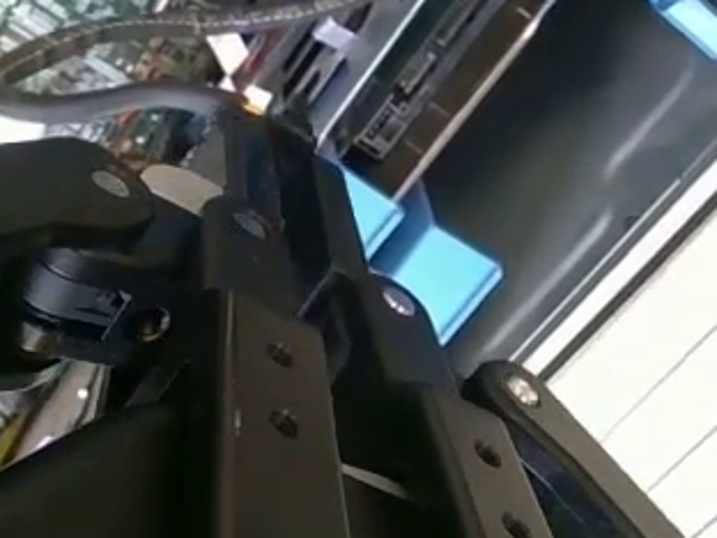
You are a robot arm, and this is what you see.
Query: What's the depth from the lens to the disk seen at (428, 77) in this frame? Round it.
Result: 8 in
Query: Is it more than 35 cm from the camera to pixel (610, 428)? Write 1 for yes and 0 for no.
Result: 1
